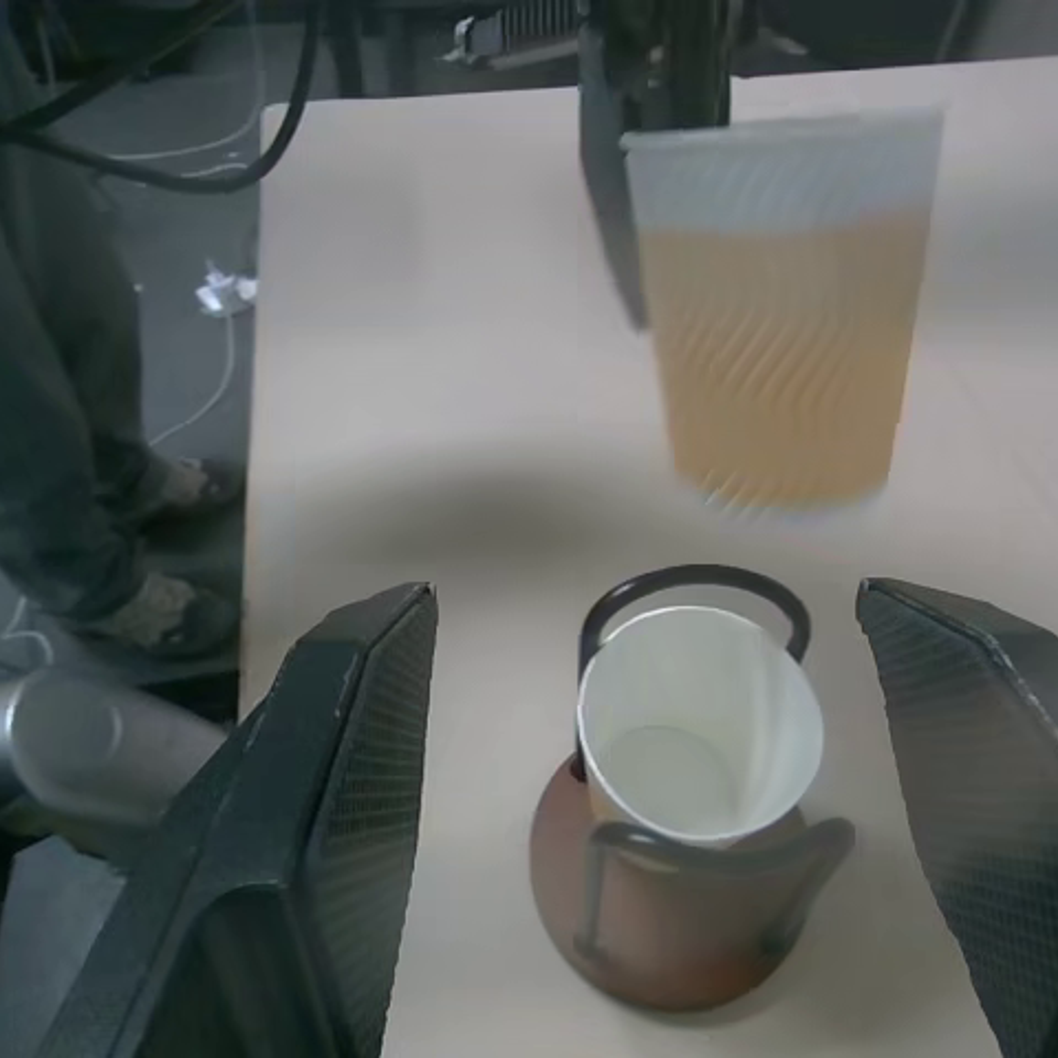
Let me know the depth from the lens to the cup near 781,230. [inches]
around 6.6 inches
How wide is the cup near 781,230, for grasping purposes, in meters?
around 0.056 meters
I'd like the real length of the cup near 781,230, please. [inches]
around 3.3 inches
